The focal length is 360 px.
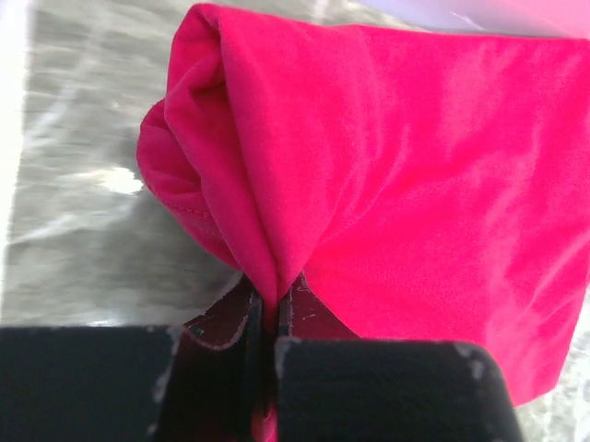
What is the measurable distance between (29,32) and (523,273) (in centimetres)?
27.1

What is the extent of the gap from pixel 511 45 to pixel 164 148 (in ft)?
0.651

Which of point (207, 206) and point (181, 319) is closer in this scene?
point (207, 206)

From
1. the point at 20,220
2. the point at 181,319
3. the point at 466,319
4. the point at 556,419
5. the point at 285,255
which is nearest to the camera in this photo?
the point at 285,255

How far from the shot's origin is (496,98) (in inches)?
7.93

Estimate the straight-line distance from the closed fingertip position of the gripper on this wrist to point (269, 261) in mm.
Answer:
33

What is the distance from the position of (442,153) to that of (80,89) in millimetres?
170

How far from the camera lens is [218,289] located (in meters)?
0.172

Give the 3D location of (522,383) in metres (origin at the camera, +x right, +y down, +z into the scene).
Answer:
(0.151, 0.106, 0.236)

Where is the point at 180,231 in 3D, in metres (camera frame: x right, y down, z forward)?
(-0.051, 0.004, 0.163)

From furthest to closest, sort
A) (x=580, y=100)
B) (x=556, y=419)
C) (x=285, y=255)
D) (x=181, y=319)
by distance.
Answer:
(x=556, y=419) → (x=580, y=100) → (x=181, y=319) → (x=285, y=255)

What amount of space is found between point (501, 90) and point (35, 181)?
23.6 centimetres

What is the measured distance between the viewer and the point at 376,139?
17.0cm

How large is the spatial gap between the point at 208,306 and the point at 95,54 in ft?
0.386

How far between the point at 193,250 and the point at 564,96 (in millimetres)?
235

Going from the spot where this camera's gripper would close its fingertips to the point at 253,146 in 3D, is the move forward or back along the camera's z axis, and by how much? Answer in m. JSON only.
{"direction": "back", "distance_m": 0.027}

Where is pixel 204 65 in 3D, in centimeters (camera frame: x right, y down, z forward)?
(-3.1, -5.5, 12.5)

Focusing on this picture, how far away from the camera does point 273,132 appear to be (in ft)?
0.412

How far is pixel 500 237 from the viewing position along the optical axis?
20.7 cm

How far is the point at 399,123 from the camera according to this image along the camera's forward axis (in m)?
0.178

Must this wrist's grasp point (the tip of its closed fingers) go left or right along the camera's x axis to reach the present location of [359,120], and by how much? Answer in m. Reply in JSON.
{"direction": "right", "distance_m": 0.036}

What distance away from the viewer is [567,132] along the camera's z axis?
219mm

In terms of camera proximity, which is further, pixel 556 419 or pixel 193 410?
pixel 556 419

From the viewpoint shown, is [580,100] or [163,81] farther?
[580,100]

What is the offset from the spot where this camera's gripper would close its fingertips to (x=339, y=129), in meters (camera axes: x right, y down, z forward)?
(0.025, -0.058, 0.004)

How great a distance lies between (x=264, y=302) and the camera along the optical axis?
0.096 meters

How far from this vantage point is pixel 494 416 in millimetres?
29
